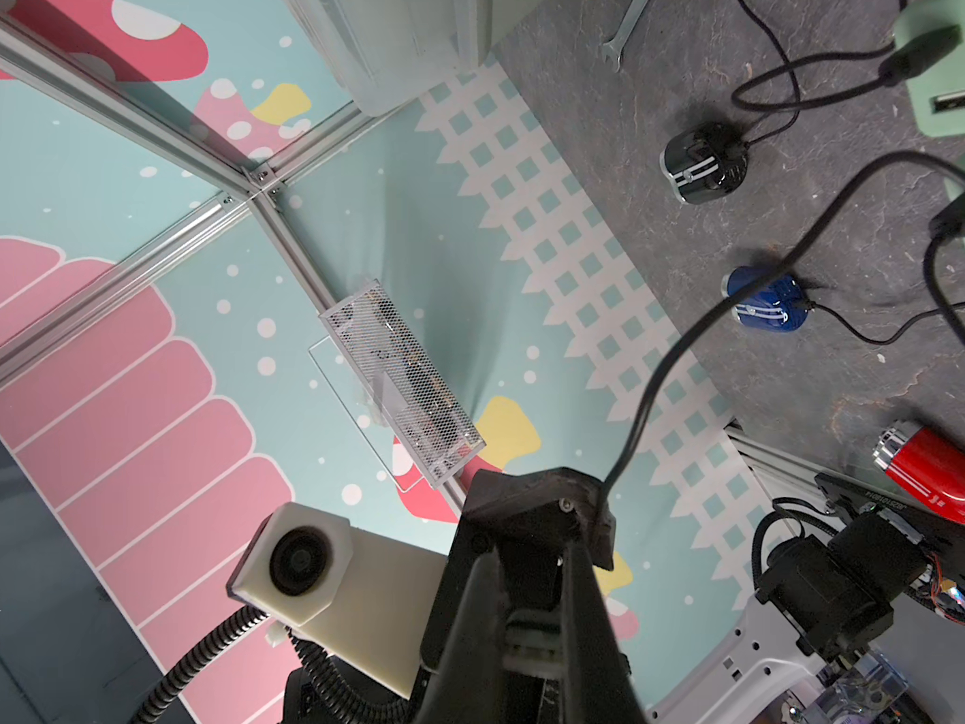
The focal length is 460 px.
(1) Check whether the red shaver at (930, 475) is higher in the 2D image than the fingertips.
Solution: Yes.
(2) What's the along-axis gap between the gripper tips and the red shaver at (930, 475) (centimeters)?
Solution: Around 19.4 cm to go.
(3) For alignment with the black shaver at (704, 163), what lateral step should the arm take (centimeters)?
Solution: Just about 13.2 cm to the right.
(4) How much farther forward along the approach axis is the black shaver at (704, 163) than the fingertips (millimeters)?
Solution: 303 mm ahead.
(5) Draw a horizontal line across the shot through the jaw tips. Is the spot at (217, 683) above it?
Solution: No.
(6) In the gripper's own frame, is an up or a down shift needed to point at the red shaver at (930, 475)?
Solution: You'd move down.
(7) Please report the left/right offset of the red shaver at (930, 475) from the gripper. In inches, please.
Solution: Something like 11.5 in to the right.
